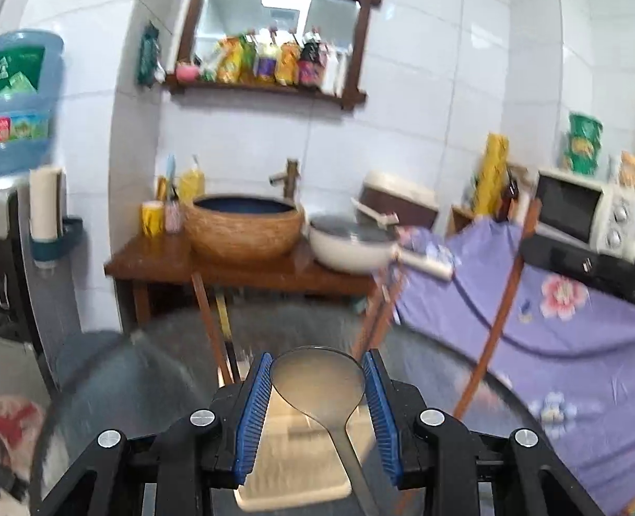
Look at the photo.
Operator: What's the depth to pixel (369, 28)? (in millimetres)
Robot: 1060
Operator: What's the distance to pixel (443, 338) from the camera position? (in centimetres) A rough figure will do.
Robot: 83
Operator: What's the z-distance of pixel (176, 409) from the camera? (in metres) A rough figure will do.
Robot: 0.38
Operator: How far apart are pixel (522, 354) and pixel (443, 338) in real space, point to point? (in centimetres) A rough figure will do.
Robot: 24
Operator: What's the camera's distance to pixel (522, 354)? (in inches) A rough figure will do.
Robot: 28
